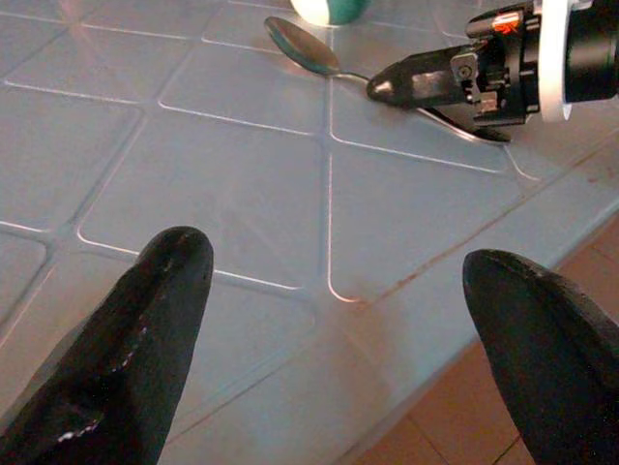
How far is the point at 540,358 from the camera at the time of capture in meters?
0.07

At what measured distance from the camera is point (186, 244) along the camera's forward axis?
3.42 inches

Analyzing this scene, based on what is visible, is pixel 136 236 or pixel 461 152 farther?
pixel 461 152

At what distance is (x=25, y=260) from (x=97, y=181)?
5.0 cm

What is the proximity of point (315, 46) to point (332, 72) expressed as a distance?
0.03m

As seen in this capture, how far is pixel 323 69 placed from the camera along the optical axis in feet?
0.91

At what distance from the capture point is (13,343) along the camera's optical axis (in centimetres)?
12.5

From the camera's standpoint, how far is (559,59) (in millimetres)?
180

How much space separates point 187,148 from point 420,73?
0.14 meters

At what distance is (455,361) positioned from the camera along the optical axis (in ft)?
0.44

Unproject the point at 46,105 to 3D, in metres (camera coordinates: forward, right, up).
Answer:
(0.230, -0.155, 0.073)

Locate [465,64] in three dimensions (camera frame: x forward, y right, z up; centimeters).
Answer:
(20.1, 8.0, 8.5)

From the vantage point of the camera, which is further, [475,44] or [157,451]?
[475,44]

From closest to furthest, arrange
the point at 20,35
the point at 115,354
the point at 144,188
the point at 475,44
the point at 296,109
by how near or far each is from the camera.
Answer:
1. the point at 115,354
2. the point at 144,188
3. the point at 475,44
4. the point at 296,109
5. the point at 20,35

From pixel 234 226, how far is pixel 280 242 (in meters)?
0.02

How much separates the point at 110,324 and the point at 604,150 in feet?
0.90

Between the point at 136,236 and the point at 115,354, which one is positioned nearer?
the point at 115,354

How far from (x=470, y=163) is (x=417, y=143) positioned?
0.103 feet

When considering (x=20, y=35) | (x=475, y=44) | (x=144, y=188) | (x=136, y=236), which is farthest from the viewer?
(x=20, y=35)

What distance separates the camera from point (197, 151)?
0.21 meters

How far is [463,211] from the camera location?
0.617 ft

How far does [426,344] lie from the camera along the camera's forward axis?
0.14m

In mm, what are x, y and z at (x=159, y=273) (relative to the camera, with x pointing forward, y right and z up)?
(75, -29, -9)
